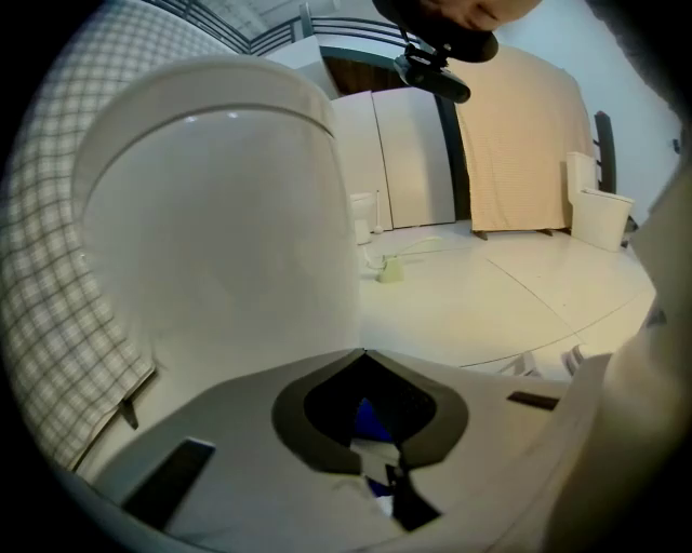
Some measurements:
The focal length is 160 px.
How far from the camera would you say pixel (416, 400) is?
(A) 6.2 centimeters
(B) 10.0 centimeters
(A) 6.2 centimeters

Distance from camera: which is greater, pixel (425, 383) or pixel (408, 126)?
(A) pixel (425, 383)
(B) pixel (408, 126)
(B) pixel (408, 126)

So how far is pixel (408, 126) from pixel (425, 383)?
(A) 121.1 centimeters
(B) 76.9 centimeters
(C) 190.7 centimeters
(C) 190.7 centimeters

